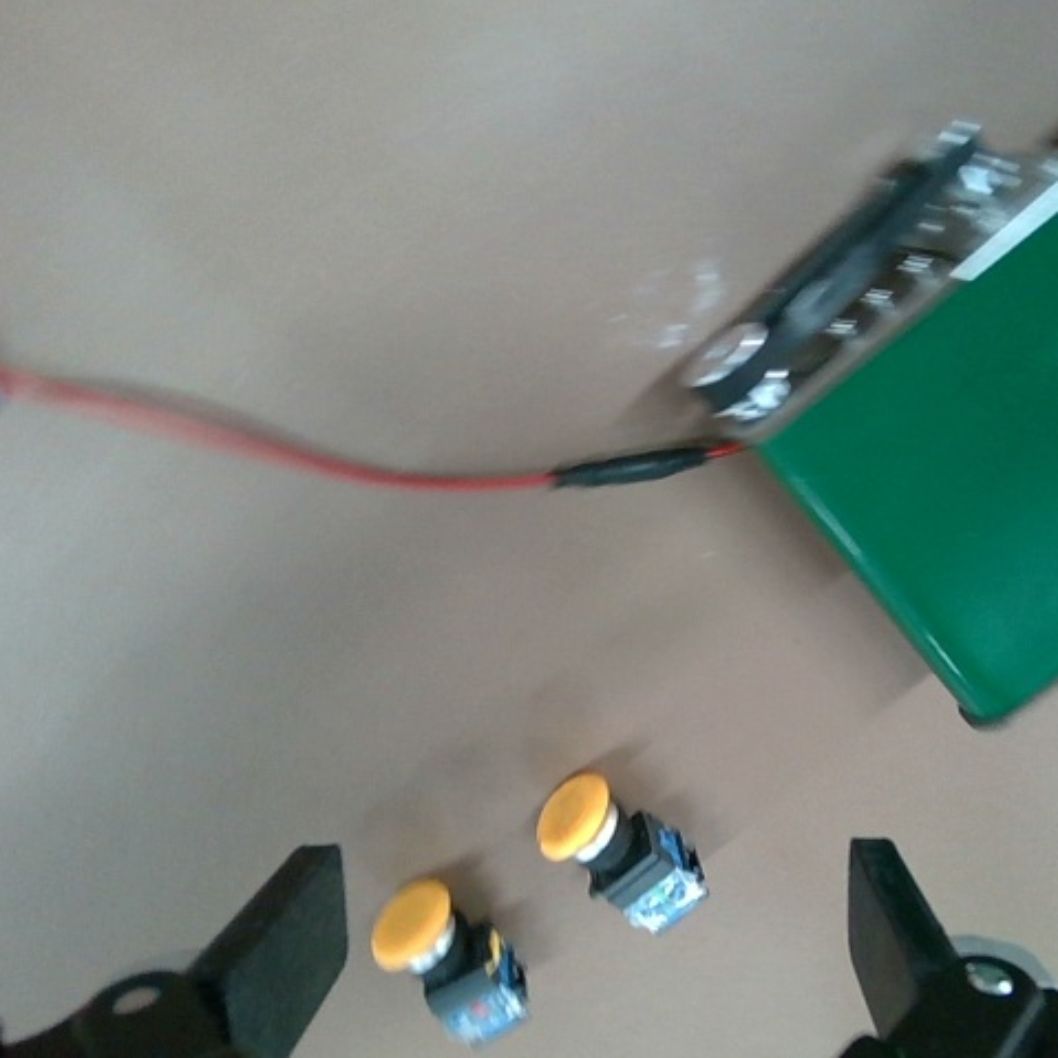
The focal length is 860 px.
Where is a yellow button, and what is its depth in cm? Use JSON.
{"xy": [573, 816], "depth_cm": 36.3}
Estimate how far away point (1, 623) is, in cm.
31.6
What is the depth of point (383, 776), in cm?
36.9
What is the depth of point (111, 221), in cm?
27.3
